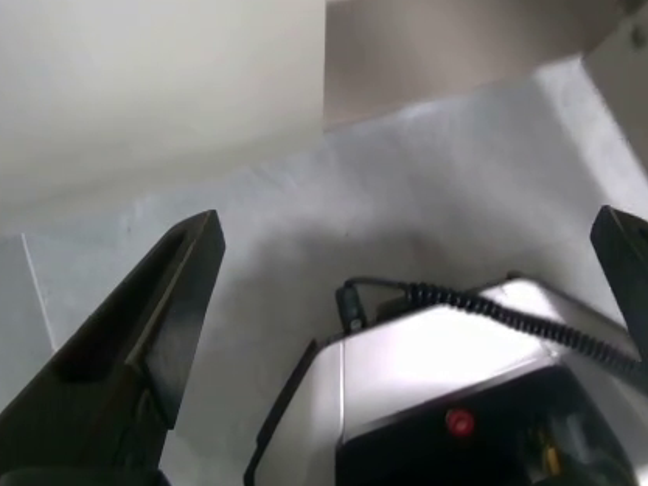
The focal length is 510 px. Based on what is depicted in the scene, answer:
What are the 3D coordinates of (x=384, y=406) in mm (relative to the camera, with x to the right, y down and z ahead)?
(59, 160, 487)

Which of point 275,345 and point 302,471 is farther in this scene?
point 275,345

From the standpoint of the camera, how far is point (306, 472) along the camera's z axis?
18.65 inches

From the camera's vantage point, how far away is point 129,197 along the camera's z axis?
0.680m

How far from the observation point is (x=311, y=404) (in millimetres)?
493

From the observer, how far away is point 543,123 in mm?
761

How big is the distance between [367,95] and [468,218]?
9.63 inches

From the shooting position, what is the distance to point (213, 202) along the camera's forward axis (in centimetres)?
72.5

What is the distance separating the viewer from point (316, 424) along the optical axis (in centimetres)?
48.7

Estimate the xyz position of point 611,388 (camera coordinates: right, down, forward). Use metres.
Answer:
(0.290, 0.148, 0.481)

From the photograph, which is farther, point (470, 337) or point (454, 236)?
point (454, 236)

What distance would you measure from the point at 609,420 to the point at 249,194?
20.71 inches

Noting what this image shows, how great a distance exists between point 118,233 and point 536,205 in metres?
0.609

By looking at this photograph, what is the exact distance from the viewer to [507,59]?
26.17 inches

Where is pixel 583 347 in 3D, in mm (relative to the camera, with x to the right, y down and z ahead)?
(256, 103, 475)

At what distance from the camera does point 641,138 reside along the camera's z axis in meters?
0.621

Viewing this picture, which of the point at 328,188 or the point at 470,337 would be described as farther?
the point at 328,188

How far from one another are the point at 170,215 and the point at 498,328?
1.535 feet

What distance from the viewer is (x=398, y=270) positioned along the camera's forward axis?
2.448 ft

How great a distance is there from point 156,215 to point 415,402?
442 mm

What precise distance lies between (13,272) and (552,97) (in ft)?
2.608
